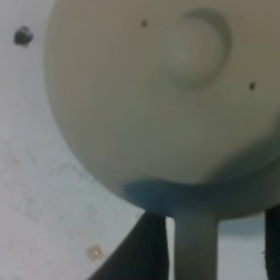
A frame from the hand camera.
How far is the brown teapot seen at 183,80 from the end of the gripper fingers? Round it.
About 4 cm from the brown teapot seen at 183,80.

